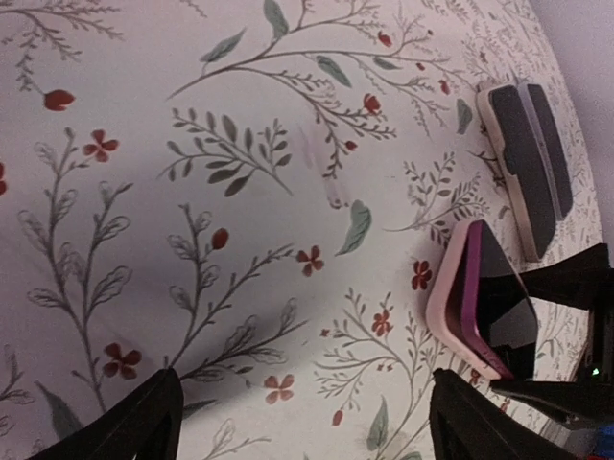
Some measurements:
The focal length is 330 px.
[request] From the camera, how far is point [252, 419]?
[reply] 11.4 cm
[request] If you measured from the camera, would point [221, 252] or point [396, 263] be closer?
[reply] Point [221, 252]
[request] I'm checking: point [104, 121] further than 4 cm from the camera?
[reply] Yes
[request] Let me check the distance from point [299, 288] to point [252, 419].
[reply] 5.8 cm
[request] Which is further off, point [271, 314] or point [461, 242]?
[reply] Point [461, 242]
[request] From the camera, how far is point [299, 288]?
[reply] 13.0 cm
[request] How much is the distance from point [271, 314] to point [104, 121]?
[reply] 9.6 cm
